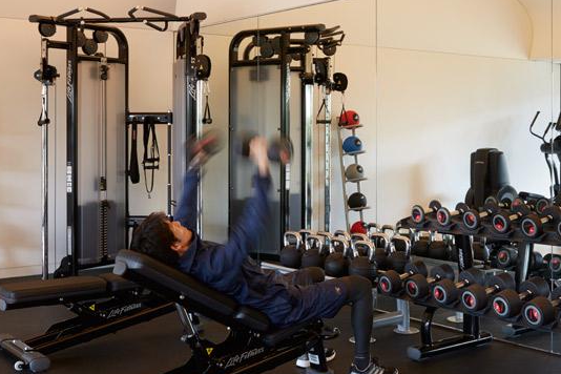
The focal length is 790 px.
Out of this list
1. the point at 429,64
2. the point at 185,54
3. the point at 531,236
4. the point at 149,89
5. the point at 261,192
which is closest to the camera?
the point at 261,192

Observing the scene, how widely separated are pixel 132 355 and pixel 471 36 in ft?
8.15

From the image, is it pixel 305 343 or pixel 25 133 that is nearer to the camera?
pixel 305 343

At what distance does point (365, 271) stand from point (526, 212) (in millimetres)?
901

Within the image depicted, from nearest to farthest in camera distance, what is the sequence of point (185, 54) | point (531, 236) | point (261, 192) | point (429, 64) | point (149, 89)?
1. point (261, 192)
2. point (531, 236)
3. point (429, 64)
4. point (185, 54)
5. point (149, 89)

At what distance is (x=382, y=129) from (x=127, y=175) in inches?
91.4

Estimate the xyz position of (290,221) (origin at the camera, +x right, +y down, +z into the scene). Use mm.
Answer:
(78, 248, 5875)

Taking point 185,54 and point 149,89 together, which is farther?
point 149,89

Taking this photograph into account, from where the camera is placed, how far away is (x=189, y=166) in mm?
3614

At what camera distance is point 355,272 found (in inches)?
166

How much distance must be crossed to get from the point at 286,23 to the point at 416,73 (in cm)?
135

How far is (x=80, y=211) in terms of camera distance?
611 centimetres

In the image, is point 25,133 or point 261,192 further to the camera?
point 25,133

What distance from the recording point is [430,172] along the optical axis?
4.59 m

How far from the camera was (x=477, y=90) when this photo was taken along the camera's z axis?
428cm

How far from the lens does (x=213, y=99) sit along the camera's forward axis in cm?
649

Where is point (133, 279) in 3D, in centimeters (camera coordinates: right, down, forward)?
(-54, 34, 307)

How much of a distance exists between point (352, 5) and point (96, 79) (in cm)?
220

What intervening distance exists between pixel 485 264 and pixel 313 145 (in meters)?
1.67

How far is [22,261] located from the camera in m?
6.59

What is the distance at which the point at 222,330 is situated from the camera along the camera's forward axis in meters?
4.68

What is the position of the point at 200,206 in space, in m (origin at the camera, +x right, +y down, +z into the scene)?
(-0.64, 0.15, 6.56)

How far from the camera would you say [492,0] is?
4.09 m
